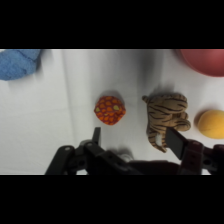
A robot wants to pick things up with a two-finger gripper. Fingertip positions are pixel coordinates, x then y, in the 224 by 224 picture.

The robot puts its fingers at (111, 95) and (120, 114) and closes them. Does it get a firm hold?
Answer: No

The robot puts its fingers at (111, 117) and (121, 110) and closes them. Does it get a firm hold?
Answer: No

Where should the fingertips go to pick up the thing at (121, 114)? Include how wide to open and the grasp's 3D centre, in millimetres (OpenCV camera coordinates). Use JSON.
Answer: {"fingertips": [[93, 102], [128, 113]], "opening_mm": 90, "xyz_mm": [-3, -13, 296]}

